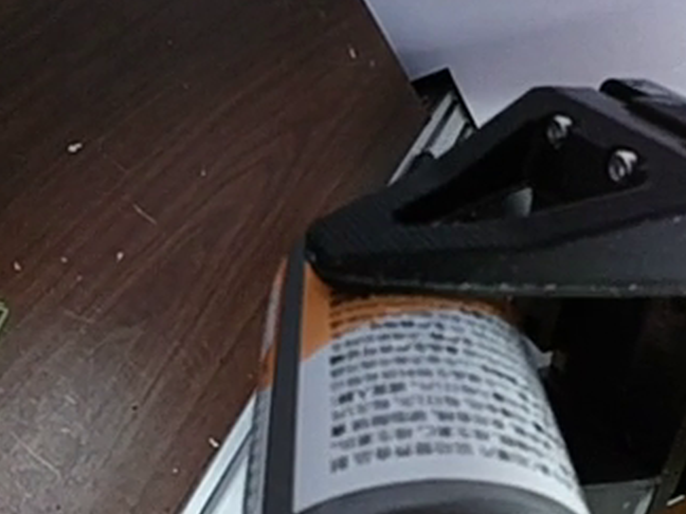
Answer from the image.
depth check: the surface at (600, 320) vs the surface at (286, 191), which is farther the surface at (286, 191)
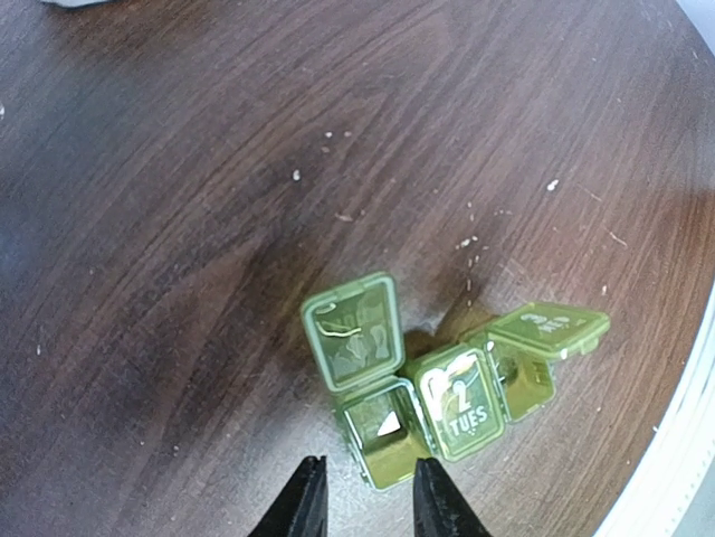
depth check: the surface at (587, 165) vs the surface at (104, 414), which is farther the surface at (587, 165)
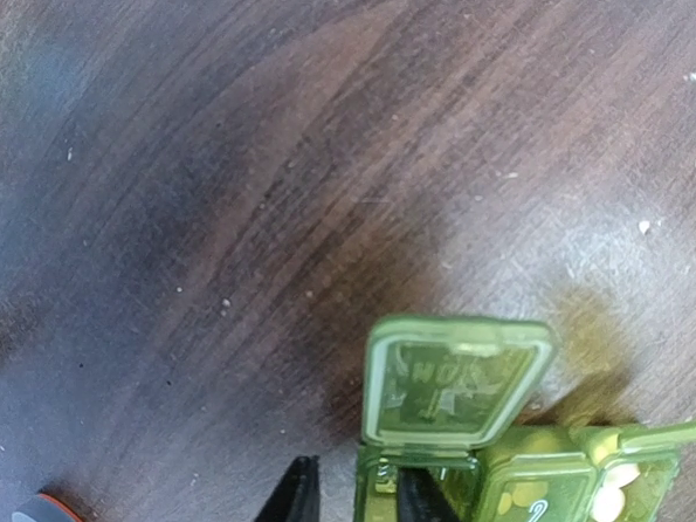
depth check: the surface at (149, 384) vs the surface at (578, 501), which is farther the surface at (149, 384)
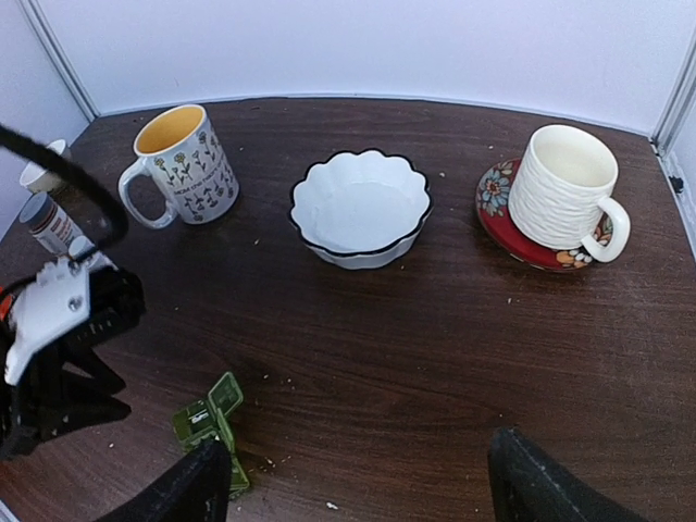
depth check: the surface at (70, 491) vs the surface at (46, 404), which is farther the surface at (70, 491)
